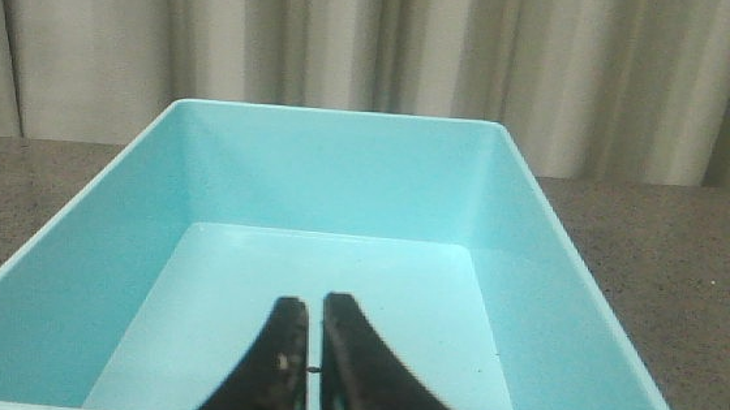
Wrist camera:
Input: I need to center on the light turquoise-blue rectangular box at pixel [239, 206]. Shift left or right?
Output: left
Input: How far in front of the end effector tip, along its axis, is the light turquoise-blue rectangular box (centimeters)? A rough figure will do.
Output: 36
